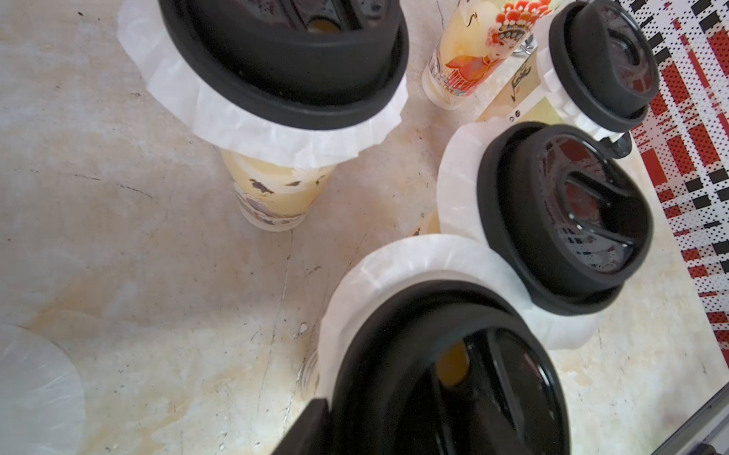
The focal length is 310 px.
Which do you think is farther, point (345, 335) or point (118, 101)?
point (118, 101)

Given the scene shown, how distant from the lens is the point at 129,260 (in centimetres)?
23.5

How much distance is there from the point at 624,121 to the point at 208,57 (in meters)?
0.225

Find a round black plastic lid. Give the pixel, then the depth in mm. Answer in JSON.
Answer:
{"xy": [281, 64], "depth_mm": 98}

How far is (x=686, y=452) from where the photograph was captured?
1.097 feet

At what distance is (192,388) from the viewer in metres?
0.223

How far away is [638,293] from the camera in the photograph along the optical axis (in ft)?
1.303

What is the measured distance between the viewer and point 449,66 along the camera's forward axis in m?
0.329

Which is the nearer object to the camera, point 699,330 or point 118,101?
point 118,101

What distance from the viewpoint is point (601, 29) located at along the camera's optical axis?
17.1cm

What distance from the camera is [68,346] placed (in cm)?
21.2

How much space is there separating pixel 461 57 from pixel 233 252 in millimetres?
277

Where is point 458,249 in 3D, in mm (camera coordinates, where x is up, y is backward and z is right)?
(-7, -108, 34)

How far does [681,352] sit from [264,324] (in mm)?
565

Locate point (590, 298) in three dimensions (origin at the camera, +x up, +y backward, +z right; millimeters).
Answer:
(-28, -121, 97)

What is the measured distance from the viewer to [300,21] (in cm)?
10.3

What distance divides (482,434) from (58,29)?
376mm

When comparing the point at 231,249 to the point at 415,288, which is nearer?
the point at 415,288
